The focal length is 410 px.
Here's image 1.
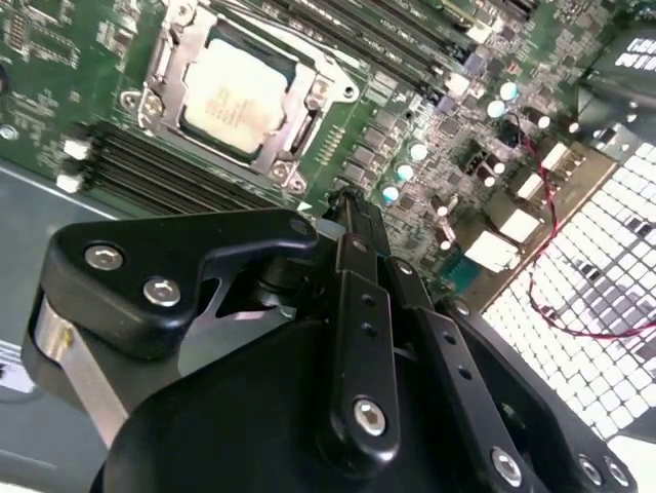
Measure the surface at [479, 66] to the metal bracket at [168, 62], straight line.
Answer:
~0.142 metres
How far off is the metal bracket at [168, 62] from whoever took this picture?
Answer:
~0.189 metres
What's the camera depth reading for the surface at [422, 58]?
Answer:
~0.189 metres
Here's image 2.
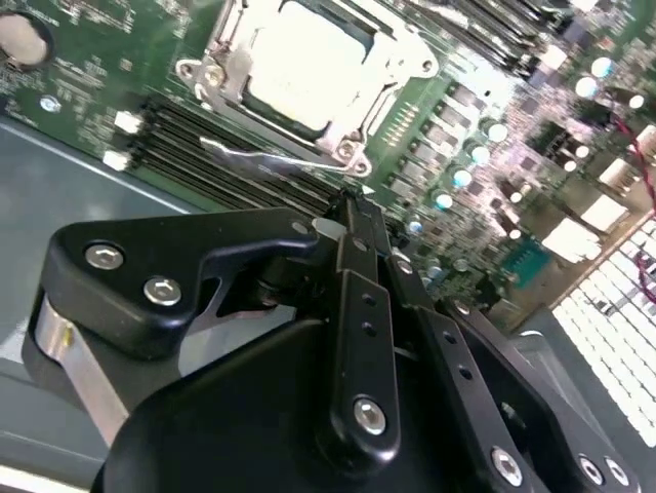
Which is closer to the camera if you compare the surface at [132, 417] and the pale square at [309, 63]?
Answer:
the surface at [132, 417]
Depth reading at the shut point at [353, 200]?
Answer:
~0.158 metres
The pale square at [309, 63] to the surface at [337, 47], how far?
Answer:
~0.014 metres
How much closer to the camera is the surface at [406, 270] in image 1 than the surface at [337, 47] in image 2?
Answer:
0.047 metres
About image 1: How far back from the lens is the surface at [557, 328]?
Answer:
~0.172 metres
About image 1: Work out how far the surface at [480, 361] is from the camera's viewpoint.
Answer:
~0.107 metres
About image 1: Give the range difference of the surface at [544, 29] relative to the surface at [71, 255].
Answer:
~0.115 metres
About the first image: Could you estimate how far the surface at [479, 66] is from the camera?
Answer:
~0.178 metres
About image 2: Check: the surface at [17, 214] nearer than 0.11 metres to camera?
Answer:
no
